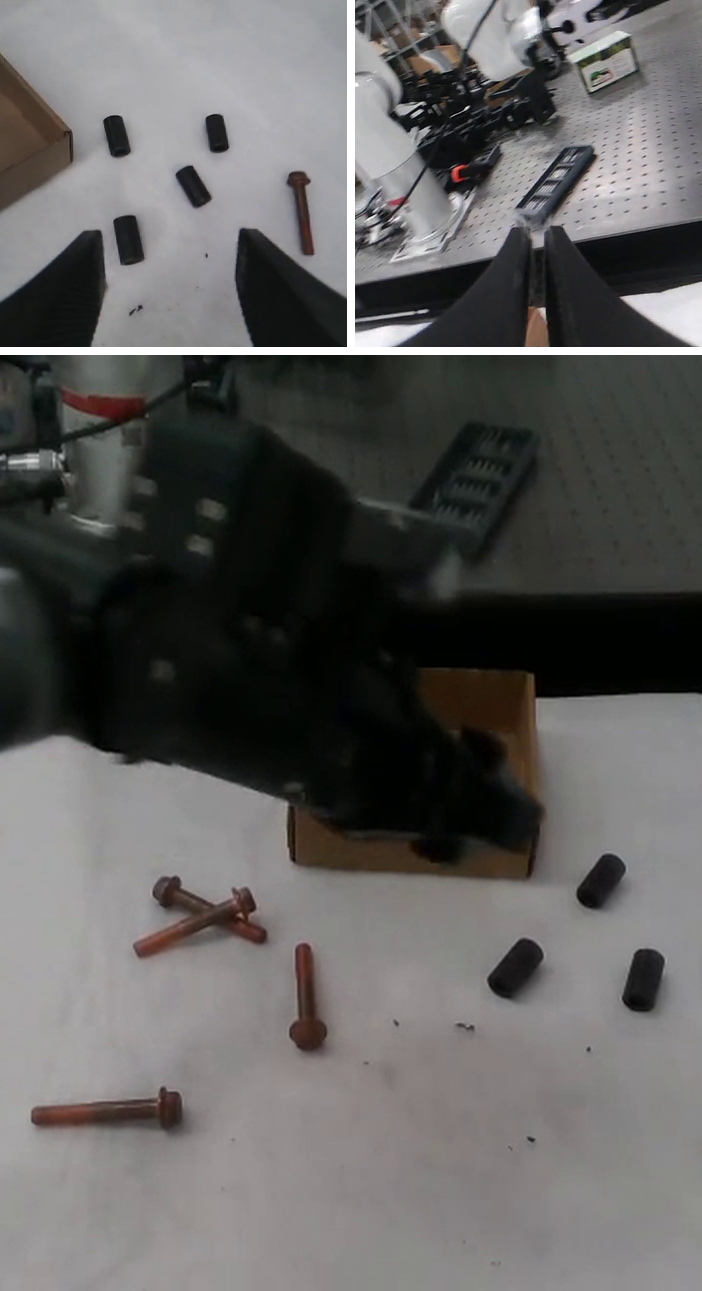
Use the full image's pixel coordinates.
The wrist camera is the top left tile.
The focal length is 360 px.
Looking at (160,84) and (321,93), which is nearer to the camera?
(160,84)

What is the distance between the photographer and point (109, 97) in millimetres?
325

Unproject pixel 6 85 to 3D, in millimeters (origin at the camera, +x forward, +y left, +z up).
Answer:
(275, 130, 69)

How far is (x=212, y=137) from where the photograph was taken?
0.317 metres

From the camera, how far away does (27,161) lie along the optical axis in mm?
233

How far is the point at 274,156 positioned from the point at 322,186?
5.1cm

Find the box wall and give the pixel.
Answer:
[6, 187]

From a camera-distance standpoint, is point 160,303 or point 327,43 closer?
point 160,303

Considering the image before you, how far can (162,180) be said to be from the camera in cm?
30.3

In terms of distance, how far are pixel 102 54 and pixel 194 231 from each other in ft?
0.633

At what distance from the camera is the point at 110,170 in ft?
0.972

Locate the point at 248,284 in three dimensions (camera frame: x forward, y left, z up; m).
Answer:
(0.107, -0.022, -0.032)

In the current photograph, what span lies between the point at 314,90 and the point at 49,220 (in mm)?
297

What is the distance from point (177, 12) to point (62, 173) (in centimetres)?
22.6

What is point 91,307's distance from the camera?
10.4 centimetres

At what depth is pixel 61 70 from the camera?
32.6 cm

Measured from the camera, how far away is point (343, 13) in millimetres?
453
